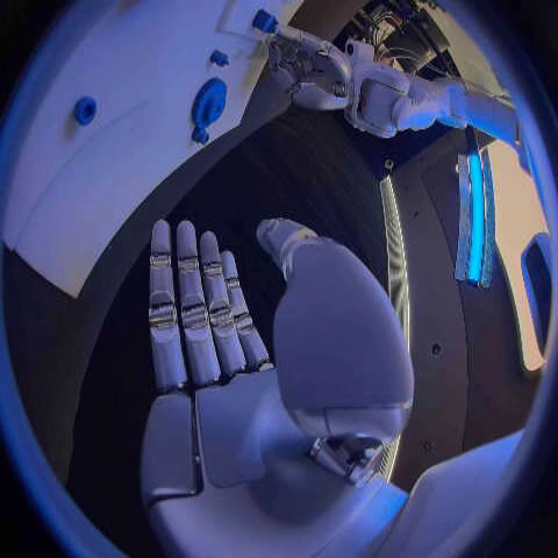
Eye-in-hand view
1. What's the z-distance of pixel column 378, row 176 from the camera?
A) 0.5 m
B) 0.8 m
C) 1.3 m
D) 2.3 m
D) 2.3 m
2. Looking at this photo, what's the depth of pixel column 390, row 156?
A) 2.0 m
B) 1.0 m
A) 2.0 m
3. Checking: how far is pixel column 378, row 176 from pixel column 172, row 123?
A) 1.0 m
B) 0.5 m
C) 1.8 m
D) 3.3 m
D) 3.3 m
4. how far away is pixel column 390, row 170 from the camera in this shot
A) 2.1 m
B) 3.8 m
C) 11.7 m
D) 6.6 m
A) 2.1 m
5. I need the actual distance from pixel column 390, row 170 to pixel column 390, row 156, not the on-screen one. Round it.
0.2 m
